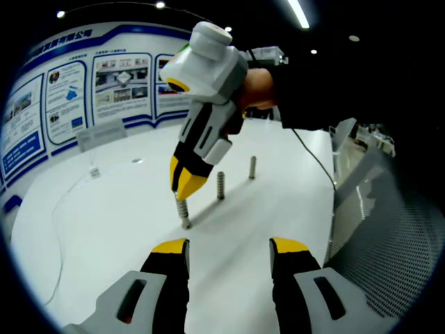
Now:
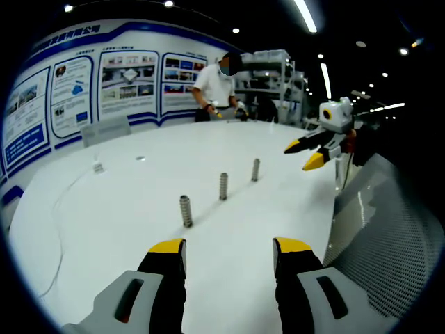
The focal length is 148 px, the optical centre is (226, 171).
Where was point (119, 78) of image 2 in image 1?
[113, 82]
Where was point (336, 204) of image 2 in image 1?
[336, 199]
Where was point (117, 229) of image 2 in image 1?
[116, 233]
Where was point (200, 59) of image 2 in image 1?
hidden
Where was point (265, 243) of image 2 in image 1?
[265, 241]
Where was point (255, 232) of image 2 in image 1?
[255, 231]
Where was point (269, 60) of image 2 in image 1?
[262, 58]
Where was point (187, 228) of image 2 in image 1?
[185, 230]
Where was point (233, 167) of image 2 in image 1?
[230, 166]
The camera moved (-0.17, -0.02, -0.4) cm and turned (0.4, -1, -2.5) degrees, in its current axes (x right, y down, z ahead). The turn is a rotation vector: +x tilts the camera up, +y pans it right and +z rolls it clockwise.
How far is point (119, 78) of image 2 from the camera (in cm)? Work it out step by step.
Same point in image 1: (113, 82)
Lens distortion: too large to triangulate
Depth: about 131.8 cm
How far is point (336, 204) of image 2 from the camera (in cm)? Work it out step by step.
Same point in image 1: (336, 199)
Lens distortion: too large to triangulate
Depth: about 30.1 cm
